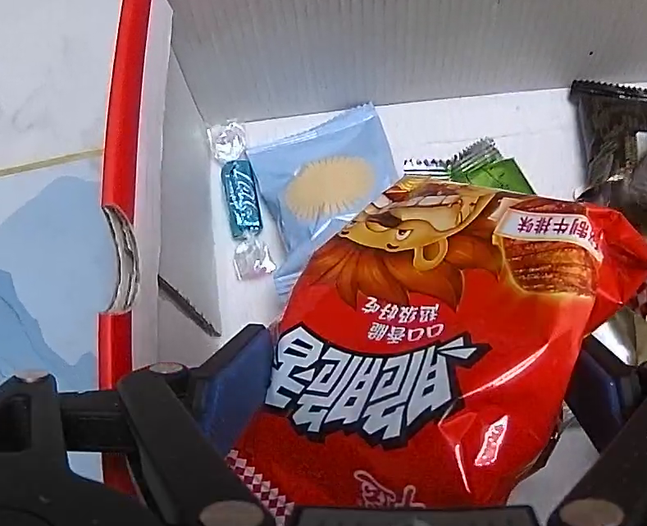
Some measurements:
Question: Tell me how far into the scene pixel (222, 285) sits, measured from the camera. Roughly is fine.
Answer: It's roughly 25 centimetres from the lens.

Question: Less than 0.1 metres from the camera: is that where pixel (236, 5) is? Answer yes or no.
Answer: no

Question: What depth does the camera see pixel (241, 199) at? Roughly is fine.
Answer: 26 centimetres from the camera.

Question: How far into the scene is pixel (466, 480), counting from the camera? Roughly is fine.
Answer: 11 centimetres.

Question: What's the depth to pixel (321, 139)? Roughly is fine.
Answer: 27 centimetres from the camera.

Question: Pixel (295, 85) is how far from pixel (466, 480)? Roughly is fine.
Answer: approx 19 centimetres

